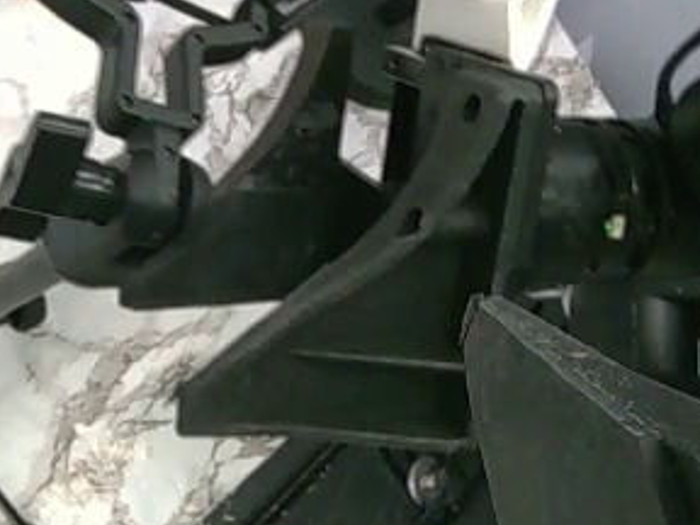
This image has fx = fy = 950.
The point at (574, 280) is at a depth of 31.7 centimeters.
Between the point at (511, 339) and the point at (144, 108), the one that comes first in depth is the point at (511, 339).
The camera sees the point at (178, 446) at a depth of 46.8 centimeters.
